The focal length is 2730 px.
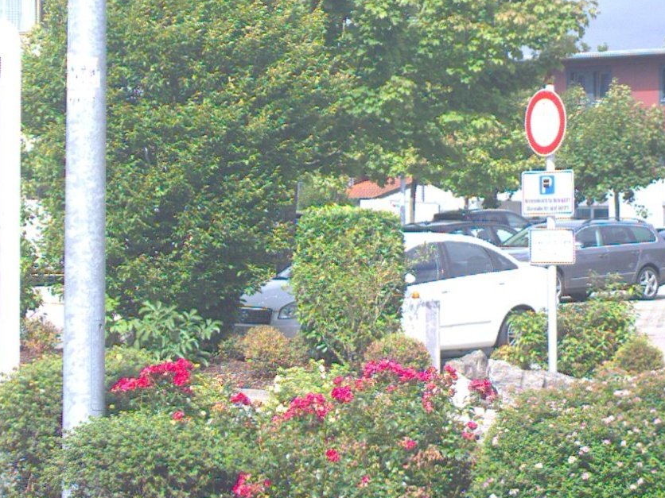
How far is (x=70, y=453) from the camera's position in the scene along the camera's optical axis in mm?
12659

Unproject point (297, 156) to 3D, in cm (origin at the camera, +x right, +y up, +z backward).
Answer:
(-34, 90, -2681)

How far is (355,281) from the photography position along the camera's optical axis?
25398 mm

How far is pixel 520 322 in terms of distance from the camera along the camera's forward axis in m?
30.2

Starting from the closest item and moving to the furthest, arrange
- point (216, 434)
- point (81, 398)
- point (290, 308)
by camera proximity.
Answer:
point (216, 434)
point (81, 398)
point (290, 308)

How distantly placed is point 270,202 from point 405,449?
1564cm

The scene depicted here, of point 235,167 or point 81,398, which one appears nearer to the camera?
point 81,398

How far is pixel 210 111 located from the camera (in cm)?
2634

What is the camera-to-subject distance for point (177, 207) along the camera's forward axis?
86.6 ft

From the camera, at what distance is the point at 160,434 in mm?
11647

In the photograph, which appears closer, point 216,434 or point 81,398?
point 216,434

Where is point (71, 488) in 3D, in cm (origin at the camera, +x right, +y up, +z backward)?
(-120, -110, -1255)

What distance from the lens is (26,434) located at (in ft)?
41.8

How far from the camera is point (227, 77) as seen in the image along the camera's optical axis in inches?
1042

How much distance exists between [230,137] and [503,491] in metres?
15.8

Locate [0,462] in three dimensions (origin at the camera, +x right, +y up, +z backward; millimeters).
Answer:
(-1693, -1085, -13867)

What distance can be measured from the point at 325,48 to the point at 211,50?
120cm

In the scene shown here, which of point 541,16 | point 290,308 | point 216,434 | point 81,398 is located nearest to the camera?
point 216,434

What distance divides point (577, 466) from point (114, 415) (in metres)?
2.63

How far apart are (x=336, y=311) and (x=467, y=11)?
7071 mm

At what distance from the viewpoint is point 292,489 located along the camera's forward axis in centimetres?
1172

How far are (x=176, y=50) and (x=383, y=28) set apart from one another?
396 centimetres

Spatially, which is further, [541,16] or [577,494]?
[541,16]
